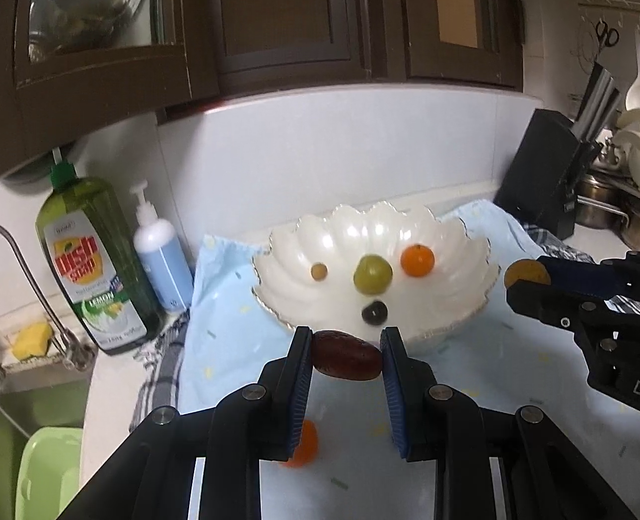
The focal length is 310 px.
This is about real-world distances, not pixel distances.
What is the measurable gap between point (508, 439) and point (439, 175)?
528 mm

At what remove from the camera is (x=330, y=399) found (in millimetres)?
265

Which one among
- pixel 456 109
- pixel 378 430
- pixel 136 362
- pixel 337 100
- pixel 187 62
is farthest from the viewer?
pixel 456 109

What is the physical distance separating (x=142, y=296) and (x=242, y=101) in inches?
11.37

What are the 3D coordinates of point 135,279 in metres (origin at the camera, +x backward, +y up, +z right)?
(-0.329, -0.025, -0.230)

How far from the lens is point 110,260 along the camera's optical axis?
291mm

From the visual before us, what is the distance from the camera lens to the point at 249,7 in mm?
397

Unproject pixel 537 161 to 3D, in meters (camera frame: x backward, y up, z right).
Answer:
(-0.412, 0.174, 0.374)

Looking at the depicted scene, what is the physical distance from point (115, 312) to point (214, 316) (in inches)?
5.27

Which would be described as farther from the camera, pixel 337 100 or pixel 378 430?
pixel 337 100

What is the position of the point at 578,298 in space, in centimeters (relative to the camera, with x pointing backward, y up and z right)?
(-9.7, -1.7, 11.2)

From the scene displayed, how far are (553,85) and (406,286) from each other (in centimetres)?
62.8

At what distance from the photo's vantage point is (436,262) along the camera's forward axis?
39.8 cm

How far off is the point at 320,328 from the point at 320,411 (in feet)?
0.338

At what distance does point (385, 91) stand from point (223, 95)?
27.4 centimetres

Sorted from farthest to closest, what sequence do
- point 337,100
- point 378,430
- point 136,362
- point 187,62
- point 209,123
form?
1. point 337,100
2. point 209,123
3. point 136,362
4. point 187,62
5. point 378,430

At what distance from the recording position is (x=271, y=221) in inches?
17.95

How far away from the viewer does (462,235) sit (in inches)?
14.87

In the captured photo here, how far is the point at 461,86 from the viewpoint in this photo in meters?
0.483

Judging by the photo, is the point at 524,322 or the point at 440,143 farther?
the point at 440,143

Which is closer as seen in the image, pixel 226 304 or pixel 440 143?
pixel 226 304

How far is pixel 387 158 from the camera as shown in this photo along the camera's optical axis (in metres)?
0.465

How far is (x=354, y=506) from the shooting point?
0.175 metres
